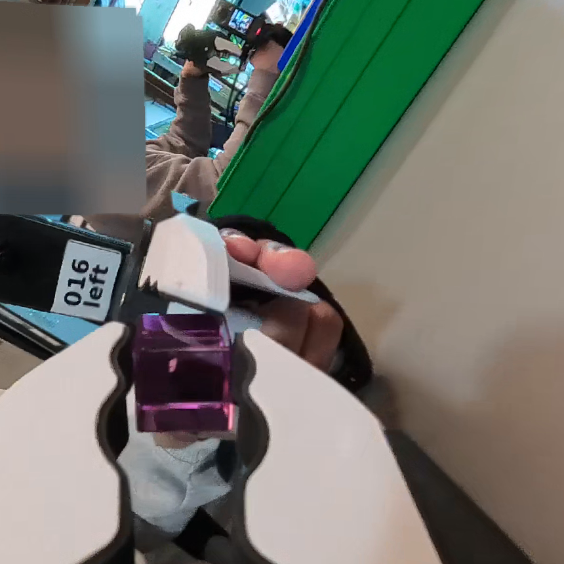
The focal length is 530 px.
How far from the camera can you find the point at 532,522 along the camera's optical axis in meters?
0.149

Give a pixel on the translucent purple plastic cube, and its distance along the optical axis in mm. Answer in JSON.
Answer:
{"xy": [183, 380], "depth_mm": 126}

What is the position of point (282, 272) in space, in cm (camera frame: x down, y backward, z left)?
(-0.2, -18.1, 0.2)

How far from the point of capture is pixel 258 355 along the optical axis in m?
0.116

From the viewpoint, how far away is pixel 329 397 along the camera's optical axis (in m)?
0.104

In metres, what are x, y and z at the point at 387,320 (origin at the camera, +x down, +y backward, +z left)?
(0.024, -0.299, -0.053)

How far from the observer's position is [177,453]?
33.7cm

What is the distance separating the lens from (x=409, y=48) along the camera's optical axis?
0.491 m

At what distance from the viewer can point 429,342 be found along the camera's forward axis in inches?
9.83

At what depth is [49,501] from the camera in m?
0.070

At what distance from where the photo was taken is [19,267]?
0.235 metres
